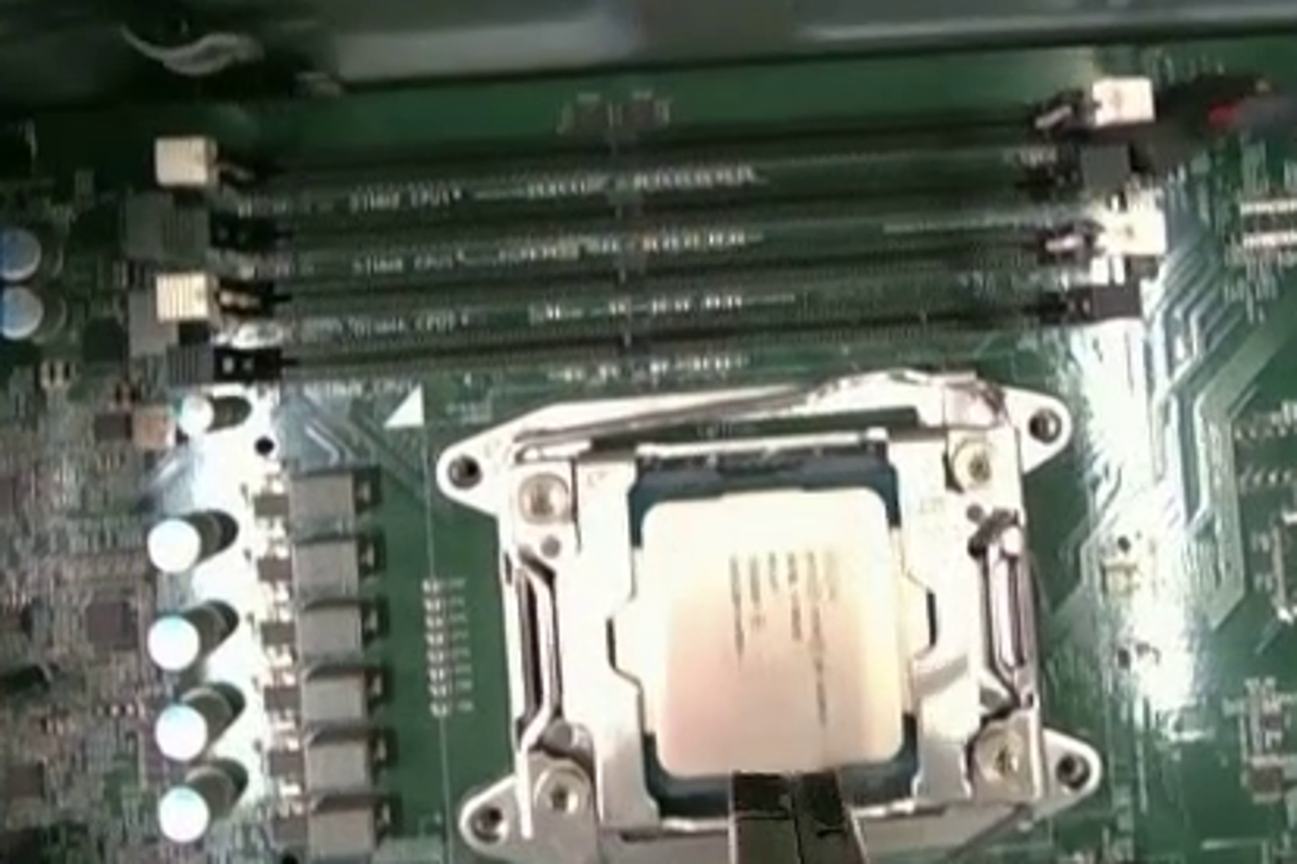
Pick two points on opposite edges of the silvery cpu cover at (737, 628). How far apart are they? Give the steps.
Actual span ~ 8.3 cm
Edge pixels: (505, 650), (1034, 600)
Span in pixels = sqrt((1034 - 505)**2 + (650 - 600)**2) = 531 px
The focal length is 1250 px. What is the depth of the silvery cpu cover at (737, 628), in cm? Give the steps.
Depth = focal length * actual span / span in pixels = 1250 * 8.3 / 531 = 19.5 cm
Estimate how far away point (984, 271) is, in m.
0.202
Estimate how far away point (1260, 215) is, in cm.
20.7
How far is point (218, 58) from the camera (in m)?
0.185
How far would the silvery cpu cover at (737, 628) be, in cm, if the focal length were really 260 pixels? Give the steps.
Depth = focal length * actual span / span in pixels = 260 * 8.3 / 531 = 4.1 cm
